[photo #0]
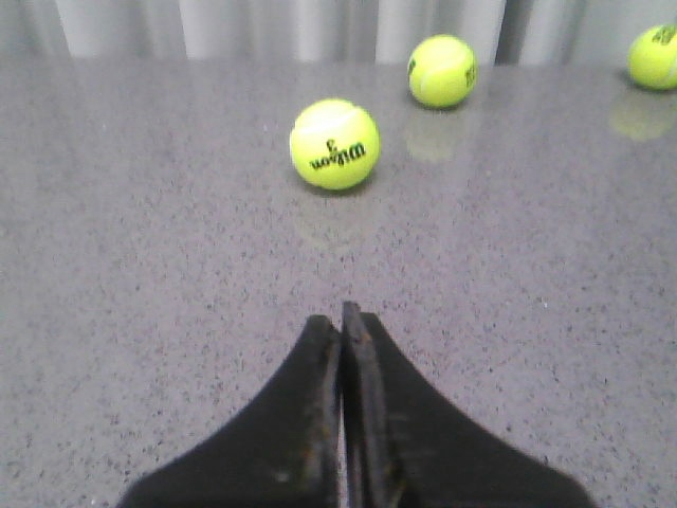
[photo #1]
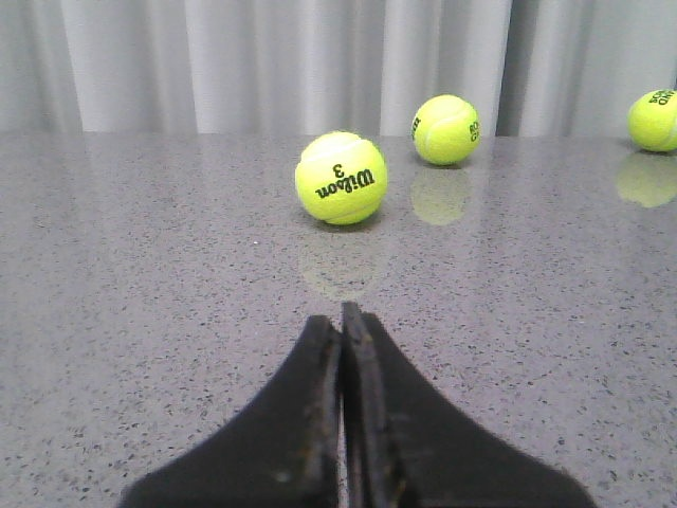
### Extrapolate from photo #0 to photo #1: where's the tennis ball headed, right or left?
right

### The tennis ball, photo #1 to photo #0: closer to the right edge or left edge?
left edge

